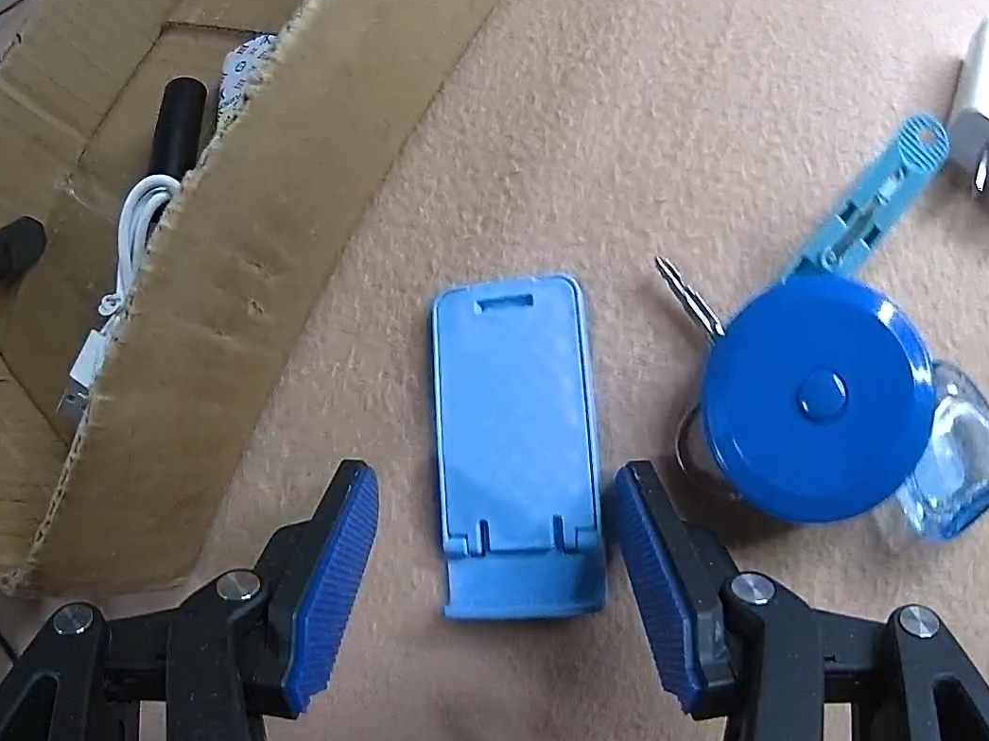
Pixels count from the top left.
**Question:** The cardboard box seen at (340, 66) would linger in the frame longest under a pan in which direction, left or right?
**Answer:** Left

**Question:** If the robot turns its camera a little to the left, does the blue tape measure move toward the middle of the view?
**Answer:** No

